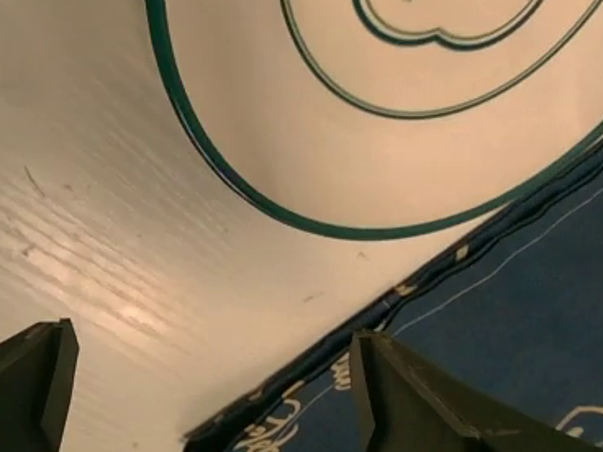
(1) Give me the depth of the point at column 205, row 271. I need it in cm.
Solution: ~22.3 centimetres
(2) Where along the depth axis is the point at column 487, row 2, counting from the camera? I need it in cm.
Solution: ~20.0 centimetres
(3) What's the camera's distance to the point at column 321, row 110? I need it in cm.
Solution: ~19.8 centimetres
